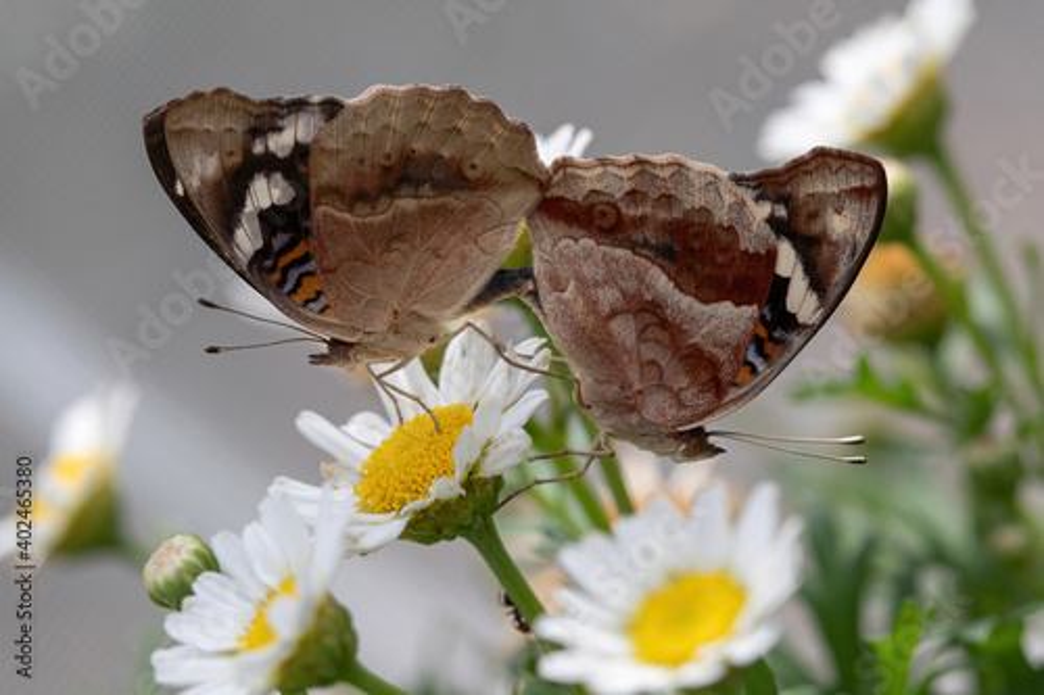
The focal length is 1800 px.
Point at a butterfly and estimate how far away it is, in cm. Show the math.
Location: (356, 207)
Edge pixels: (151, 161), (514, 241)
Size in pixels = sqrt((514 - 151)**2 + (241 - 161)**2) = 372 px
Physical size ~ 3.1 cm
Distance = focal length * physical size / size in pixels = 1800 * 3.1 / 372 = 15.0 cm
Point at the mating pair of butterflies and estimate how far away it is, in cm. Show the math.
Location: (464, 205)
Edge pixels: (157, 174), (840, 299)
Size in pixels = sqrt((840 - 157)**2 + (299 - 174)**2) = 694 px
Physical size ~ 5.7 cm
Distance = focal length * physical size / size in pixels = 1800 * 5.7 / 694 = 14.8 cm
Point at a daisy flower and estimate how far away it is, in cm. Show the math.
Location: (424, 449)
Edge pixels: (305, 514), (550, 360)
Size in pixels = sqrt((550 - 305)**2 + (514 - 360)**2) = 289 px
Physical size ~ 2.3 cm
Distance = focal length * physical size / size in pixels = 1800 * 2.3 / 289 = 14.3 cm
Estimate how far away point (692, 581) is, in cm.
13.2
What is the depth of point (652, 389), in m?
0.148
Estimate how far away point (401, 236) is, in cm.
15.3
